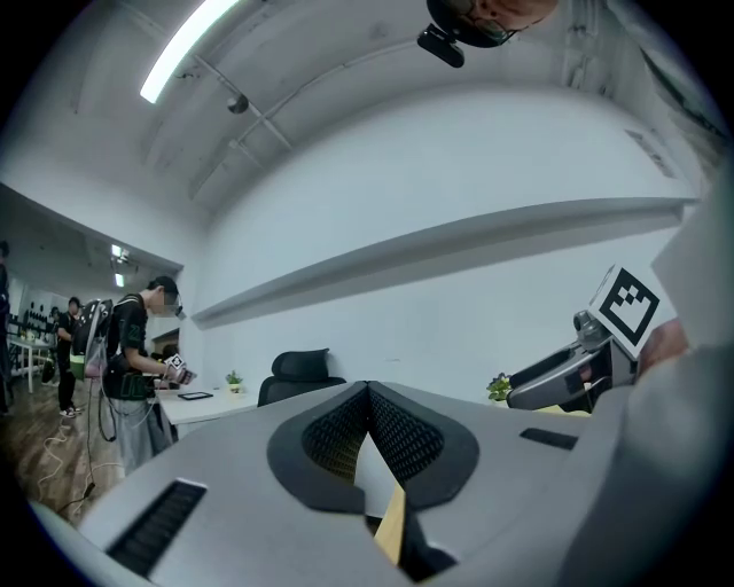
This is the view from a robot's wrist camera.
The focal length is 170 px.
Please give distance of the spot at (490, 212) from the spot at (490, 303).
[1] 18.0 cm
[2] 54.0 cm
[3] 37.5 cm
[4] 26.0 cm
3
Distance to the spot at (247, 298) exceeds distance to the spot at (428, 355) by how much?
[1] 75.9 cm
[2] 50.6 cm
[3] 113.9 cm
[4] 170.8 cm
2
which is nearer, the spot at (306, 335) or the spot at (490, 303)
[1] the spot at (306, 335)
[2] the spot at (490, 303)
2
